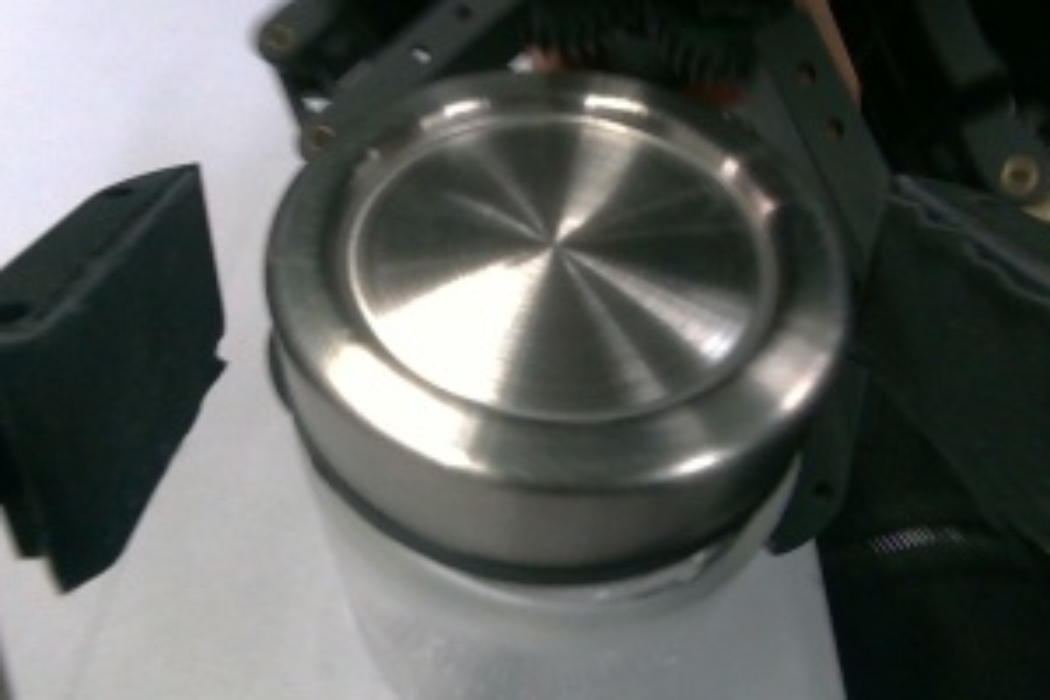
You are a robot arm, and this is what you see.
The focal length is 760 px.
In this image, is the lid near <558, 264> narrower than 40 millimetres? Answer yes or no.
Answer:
no
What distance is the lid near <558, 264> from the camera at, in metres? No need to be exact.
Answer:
0.09 metres
